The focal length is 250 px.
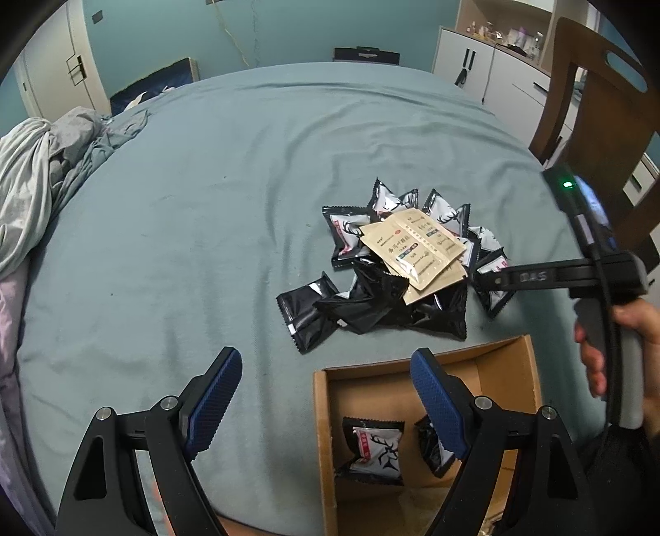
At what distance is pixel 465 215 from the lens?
26.5cm

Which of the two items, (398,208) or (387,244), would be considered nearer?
(387,244)

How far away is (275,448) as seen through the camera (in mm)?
179

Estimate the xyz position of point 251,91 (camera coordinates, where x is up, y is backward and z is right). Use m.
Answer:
(0.486, -0.496, -0.193)

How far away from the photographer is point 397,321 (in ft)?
0.761

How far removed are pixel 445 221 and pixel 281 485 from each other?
12.38 inches

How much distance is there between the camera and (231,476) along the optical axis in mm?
162

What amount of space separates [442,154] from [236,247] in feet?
1.194

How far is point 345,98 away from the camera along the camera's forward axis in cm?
46.2

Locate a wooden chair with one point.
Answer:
(598, 103)

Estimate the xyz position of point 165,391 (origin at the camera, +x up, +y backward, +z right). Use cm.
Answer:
(-10.5, -19.0, -15.4)

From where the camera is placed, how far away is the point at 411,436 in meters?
0.188

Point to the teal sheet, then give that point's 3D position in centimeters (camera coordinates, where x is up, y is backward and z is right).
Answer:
(206, 206), at (9.8, -29.6, -15.8)

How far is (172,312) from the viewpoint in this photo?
0.228 metres

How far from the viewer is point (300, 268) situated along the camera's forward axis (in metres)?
0.257

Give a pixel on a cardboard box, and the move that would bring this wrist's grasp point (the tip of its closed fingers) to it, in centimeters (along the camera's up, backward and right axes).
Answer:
(322, 412), offset (-4.1, -0.4, -0.3)

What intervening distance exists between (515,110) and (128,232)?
1525mm

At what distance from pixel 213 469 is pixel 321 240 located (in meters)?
0.257

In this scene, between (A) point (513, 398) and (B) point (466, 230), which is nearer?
(A) point (513, 398)

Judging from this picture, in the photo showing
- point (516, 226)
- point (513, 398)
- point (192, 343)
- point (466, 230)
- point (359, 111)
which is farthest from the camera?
point (359, 111)
